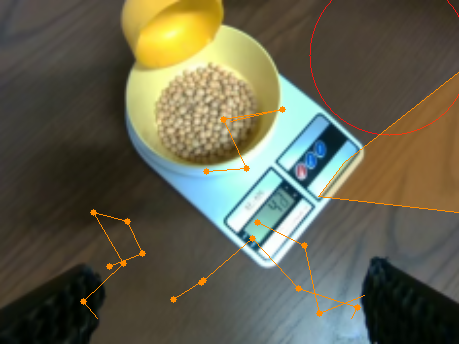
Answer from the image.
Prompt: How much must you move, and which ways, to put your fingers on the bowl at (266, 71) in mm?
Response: right: 28mm / up: 34mm / forward: 203mm

